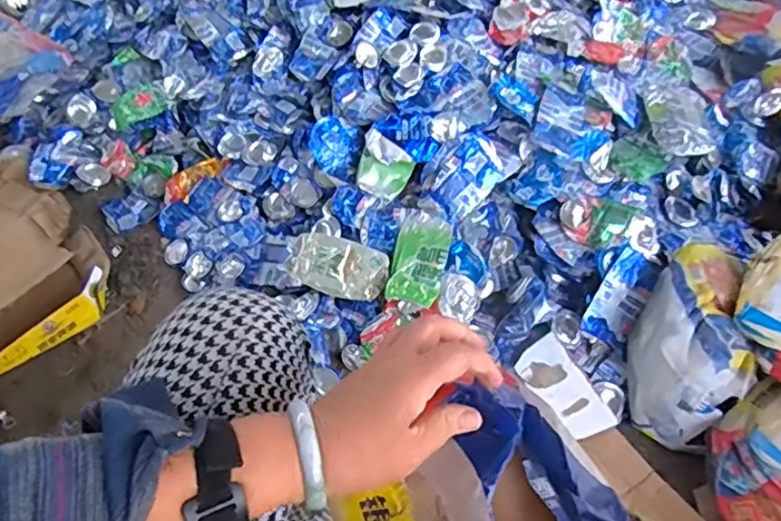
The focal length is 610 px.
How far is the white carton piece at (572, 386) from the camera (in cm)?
92.9
